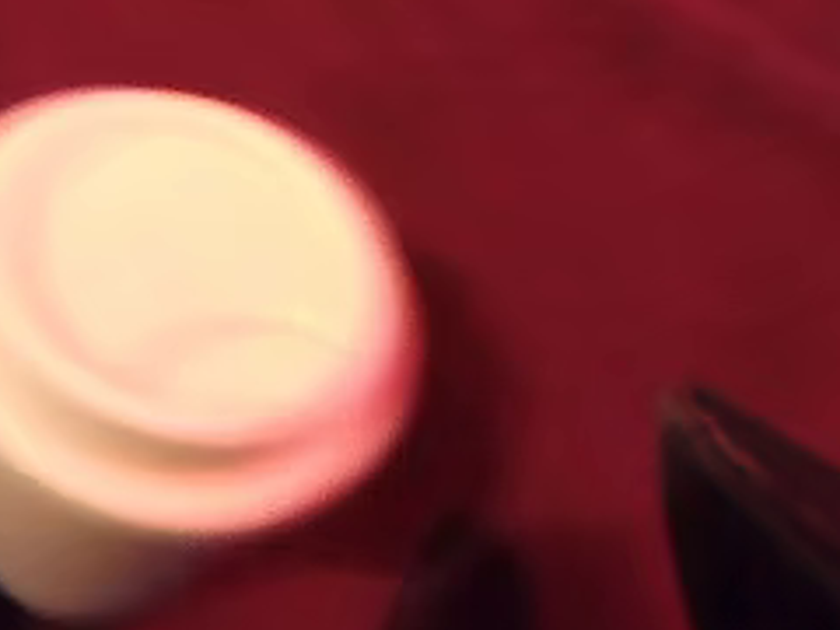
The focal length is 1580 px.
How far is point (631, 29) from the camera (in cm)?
19.5
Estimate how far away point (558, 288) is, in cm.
16.7
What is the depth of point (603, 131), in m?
0.183
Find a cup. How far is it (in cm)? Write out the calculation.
Location: (152, 292)
Opposite edges: (100, 91), (215, 552)
Apparent size = sqrt((215 - 100)^2 + (552 - 91)^2) = 475 px
Real size: about 3.5 cm
Depth = focal length * real size / apparent size = 1580 * 3.5 / 475 = 11.6 cm
